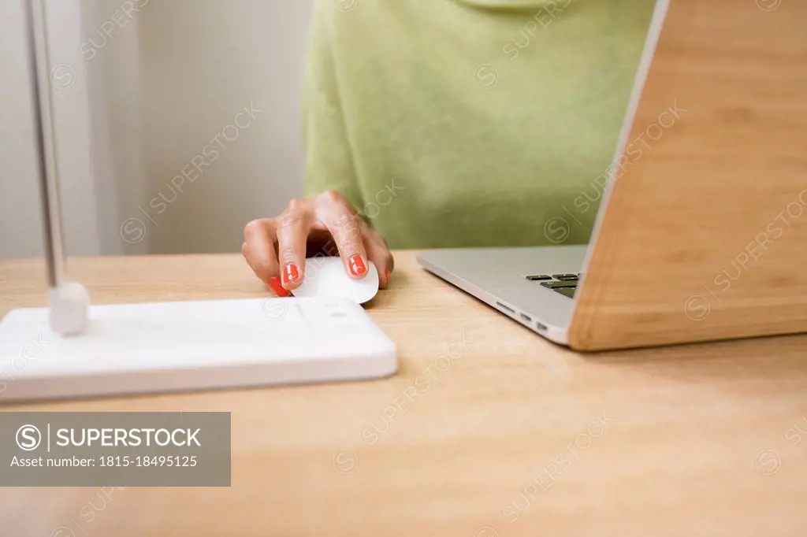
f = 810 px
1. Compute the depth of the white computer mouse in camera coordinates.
610 mm.
